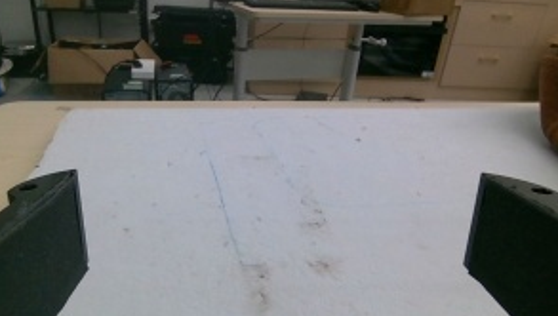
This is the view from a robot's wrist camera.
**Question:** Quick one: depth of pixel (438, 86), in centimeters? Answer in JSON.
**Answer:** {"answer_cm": 294.6}

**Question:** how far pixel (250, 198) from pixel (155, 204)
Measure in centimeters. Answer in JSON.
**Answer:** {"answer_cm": 7.1}

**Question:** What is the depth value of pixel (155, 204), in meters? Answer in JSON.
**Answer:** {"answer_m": 0.289}

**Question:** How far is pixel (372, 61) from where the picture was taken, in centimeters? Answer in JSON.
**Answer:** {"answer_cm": 285.8}

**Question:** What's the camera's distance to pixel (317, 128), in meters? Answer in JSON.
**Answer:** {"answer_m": 0.470}

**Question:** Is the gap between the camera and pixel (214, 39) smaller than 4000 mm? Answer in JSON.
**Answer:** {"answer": true}

